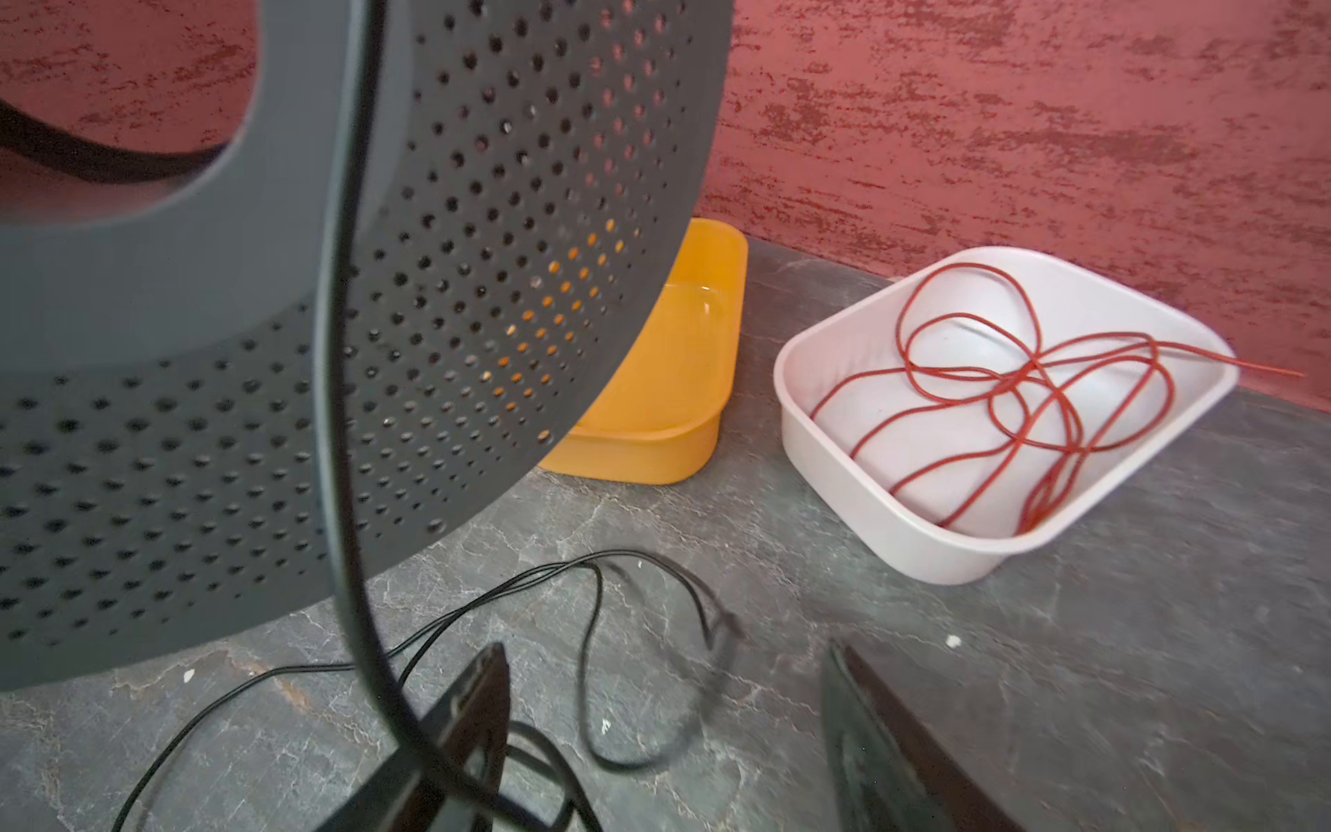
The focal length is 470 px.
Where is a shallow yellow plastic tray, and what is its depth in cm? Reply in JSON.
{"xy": [645, 437], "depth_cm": 26.5}
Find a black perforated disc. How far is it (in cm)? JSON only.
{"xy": [520, 244], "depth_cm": 8.4}
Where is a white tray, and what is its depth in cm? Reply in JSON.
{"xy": [1083, 304], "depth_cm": 32.4}
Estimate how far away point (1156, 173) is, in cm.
31.4
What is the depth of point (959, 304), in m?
0.36
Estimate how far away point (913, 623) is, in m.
0.25
